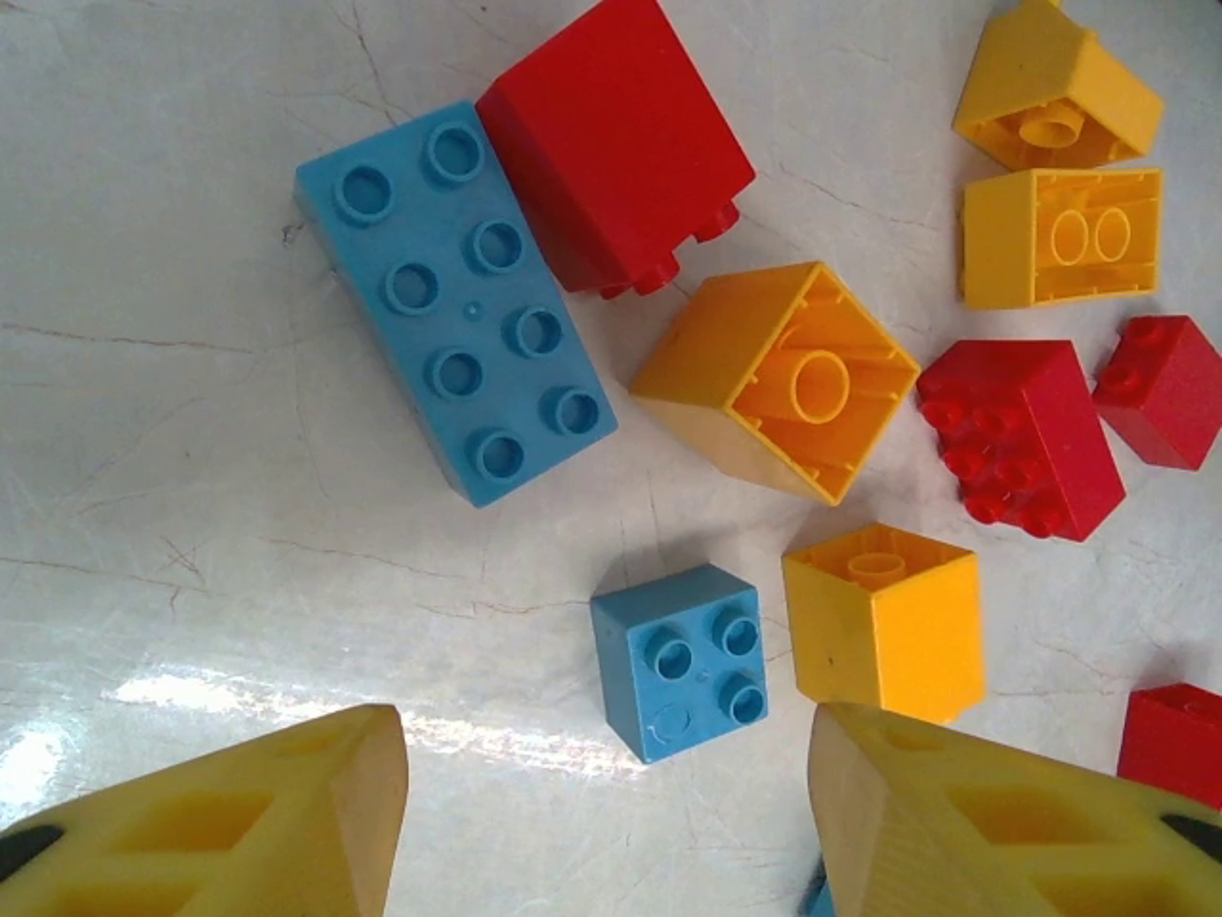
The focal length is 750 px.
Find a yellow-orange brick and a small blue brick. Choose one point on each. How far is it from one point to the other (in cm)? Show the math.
Yellow-orange brick: at (884, 621), depth ≈ 16.1 cm
Small blue brick: at (678, 660), depth ≈ 15.5 cm
Gap in the image plane ≈ 4.6 cm
Depth gap = 16.1 - 15.5 = 0.6 cm
Straight-line distance = √(gap in the image plane² + depth gap²) = √(4.6² + 0.6²) = 4.6 cm
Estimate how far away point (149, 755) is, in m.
0.137
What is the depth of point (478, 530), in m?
0.155
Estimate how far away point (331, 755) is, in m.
0.075
